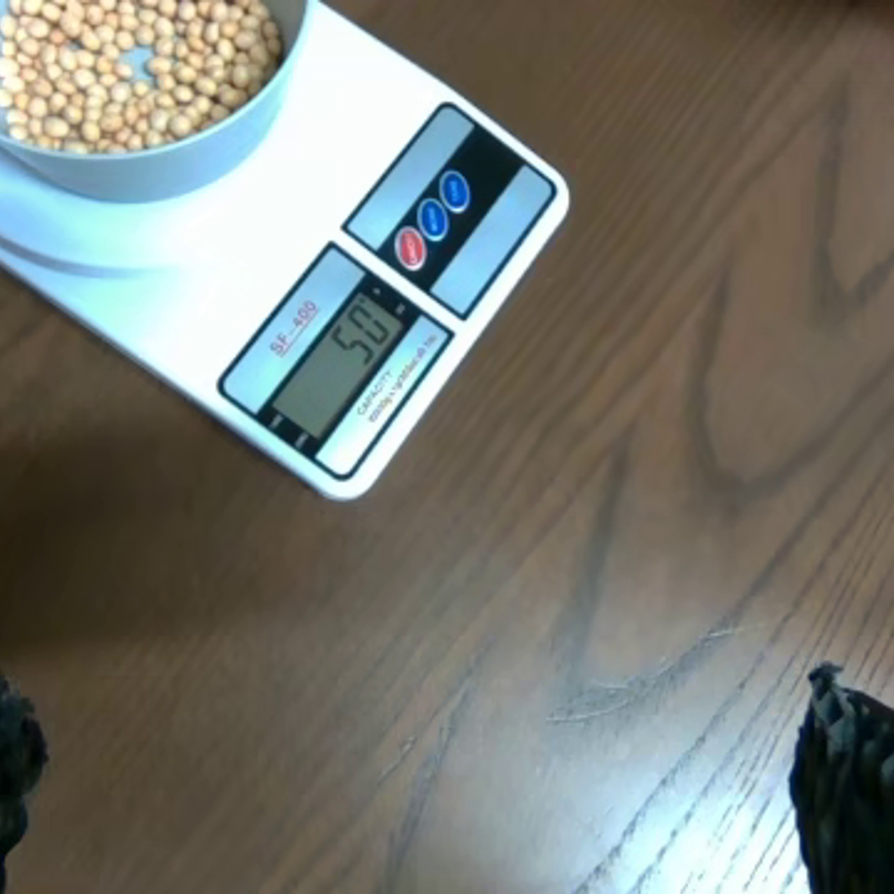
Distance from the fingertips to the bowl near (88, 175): 20 cm.
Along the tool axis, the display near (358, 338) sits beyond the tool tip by 20 cm.
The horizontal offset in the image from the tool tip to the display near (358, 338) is 2 cm left.
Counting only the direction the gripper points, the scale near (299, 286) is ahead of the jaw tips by 21 cm.
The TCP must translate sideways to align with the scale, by 4 cm left.
